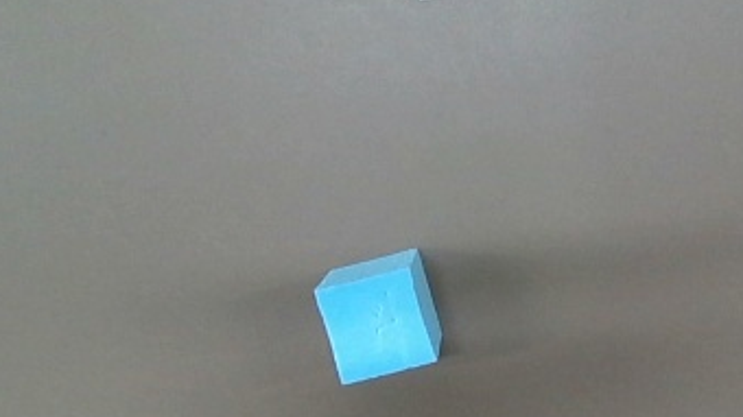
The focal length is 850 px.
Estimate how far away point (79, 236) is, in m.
0.563
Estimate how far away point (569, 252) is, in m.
0.564
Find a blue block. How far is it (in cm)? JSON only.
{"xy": [374, 302], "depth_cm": 51.4}
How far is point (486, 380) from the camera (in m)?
0.580
